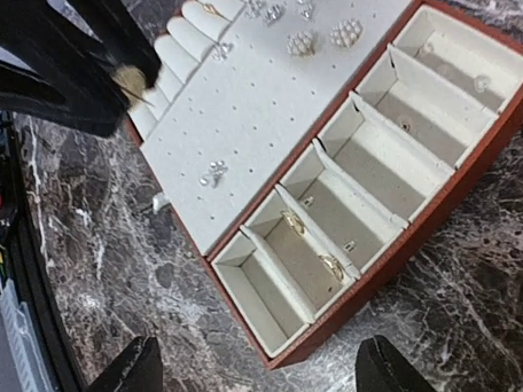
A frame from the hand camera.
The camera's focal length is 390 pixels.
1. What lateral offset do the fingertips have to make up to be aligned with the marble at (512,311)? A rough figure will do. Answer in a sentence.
The lateral move that lines the hand up with the marble at (512,311) is 0.09 meters to the right.
